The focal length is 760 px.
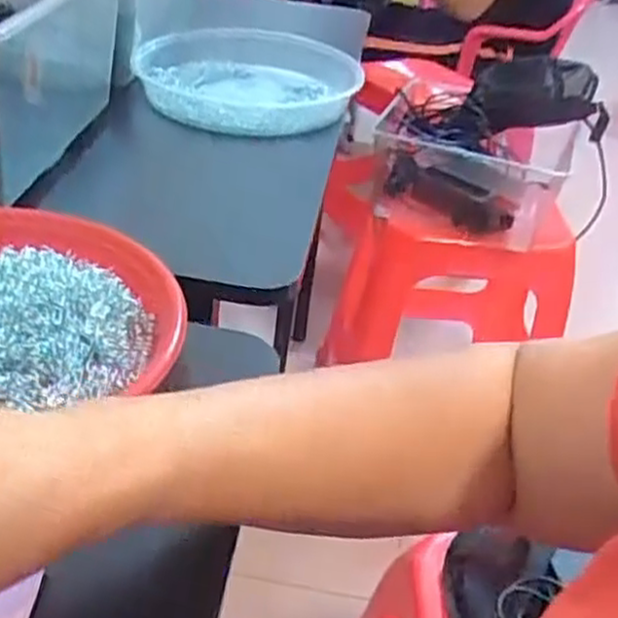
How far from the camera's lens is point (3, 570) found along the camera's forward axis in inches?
9.75

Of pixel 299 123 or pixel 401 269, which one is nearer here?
pixel 299 123

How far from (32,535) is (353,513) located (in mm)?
137

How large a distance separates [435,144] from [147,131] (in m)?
0.582

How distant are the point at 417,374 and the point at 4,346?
218 mm

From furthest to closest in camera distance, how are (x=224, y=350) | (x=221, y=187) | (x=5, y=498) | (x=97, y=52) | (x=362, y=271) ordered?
(x=362, y=271)
(x=221, y=187)
(x=97, y=52)
(x=224, y=350)
(x=5, y=498)

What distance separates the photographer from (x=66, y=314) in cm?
42.6

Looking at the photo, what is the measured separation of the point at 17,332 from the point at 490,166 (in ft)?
3.070

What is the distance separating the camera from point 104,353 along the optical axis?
16.77 inches

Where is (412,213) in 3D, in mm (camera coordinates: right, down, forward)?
(167, -154, 1254)

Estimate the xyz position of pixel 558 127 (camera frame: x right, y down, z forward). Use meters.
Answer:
(0.418, -0.305, 1.317)

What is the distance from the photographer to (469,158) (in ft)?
3.820

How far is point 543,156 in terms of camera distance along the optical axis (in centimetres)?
137.1

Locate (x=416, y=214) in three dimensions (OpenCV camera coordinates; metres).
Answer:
(0.174, -0.154, 1.261)

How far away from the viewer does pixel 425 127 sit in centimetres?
126.1

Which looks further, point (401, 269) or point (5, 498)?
point (401, 269)

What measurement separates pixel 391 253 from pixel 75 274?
927 millimetres

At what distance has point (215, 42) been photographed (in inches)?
32.96

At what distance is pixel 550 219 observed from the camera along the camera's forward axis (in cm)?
124.3

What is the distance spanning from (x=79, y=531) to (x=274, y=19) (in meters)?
1.076

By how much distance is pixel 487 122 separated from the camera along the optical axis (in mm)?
1283

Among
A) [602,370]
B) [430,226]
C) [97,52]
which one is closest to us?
[602,370]

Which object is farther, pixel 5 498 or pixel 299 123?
pixel 299 123
